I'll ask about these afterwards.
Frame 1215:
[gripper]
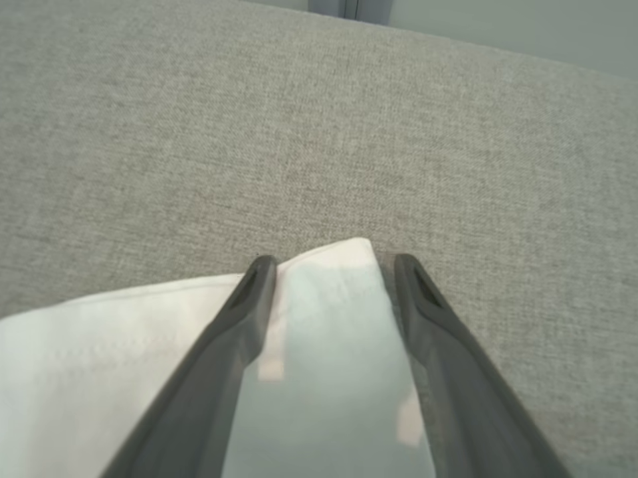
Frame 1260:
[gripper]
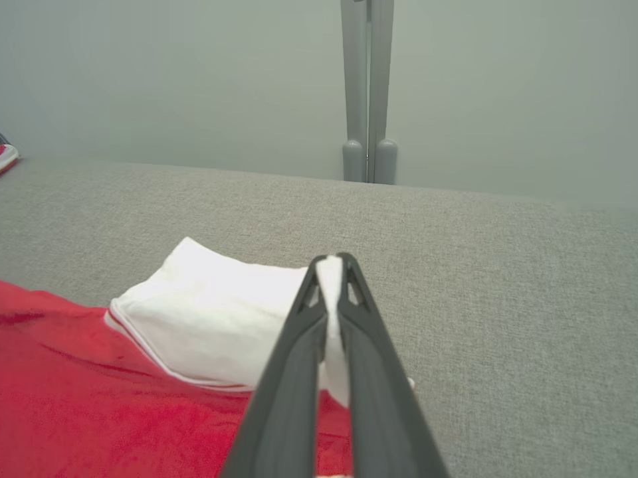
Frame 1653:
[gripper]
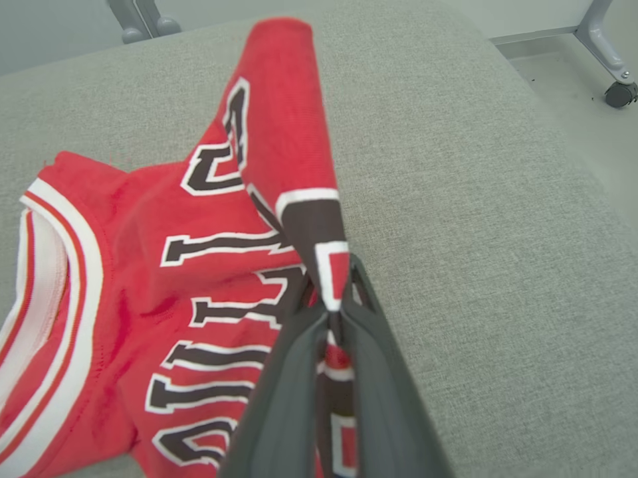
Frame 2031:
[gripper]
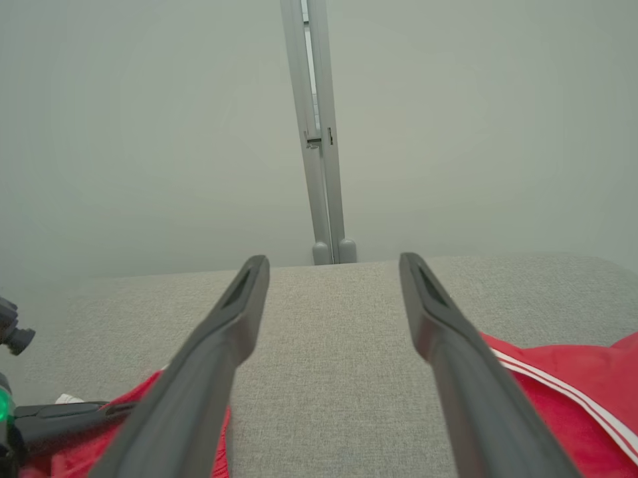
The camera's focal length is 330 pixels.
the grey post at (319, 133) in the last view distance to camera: 68 cm
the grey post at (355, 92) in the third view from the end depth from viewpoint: 56 cm
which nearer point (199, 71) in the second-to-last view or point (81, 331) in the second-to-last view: point (81, 331) in the second-to-last view
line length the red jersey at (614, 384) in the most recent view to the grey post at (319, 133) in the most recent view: 59 cm
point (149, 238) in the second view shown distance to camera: 31 cm
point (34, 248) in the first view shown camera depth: 10 cm
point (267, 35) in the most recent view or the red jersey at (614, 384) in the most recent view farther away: point (267, 35) in the most recent view
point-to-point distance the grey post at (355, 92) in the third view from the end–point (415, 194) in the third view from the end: 30 cm
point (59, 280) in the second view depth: 28 cm
